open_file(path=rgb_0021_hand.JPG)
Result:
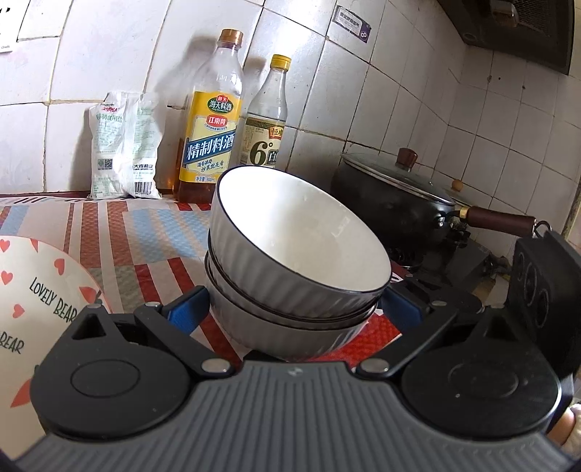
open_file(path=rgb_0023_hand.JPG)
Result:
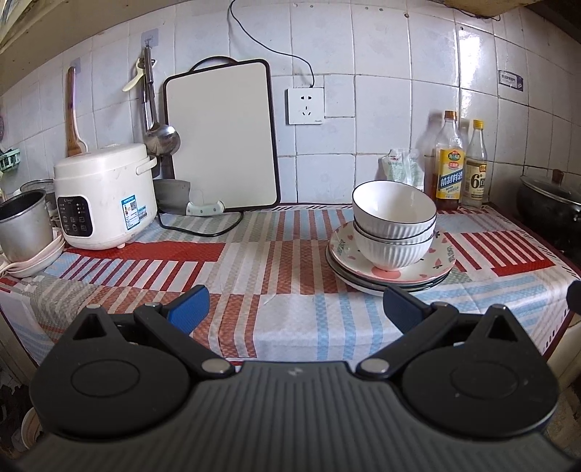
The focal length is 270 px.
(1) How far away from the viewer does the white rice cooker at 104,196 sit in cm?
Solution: 44.2
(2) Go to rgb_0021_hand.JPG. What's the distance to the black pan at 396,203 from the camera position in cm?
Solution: 41.8
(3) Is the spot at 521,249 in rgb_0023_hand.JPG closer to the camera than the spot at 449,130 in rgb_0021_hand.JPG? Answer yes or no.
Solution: yes
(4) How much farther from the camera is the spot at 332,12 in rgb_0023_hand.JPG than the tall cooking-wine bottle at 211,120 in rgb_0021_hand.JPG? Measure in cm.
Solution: 17.2
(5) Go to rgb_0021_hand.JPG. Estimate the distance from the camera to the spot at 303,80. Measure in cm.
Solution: 47.1
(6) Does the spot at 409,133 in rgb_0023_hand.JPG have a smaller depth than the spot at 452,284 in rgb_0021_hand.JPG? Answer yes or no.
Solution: no
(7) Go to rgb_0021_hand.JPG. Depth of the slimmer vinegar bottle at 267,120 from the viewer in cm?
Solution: 39.5
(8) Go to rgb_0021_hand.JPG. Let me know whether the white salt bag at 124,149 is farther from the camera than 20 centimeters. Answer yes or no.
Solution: yes
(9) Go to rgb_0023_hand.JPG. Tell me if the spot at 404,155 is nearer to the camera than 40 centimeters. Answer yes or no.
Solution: no
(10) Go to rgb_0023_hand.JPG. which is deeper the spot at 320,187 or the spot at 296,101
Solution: spot at 320,187
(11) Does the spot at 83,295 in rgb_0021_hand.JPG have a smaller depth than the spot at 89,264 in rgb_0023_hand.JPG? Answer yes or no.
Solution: yes
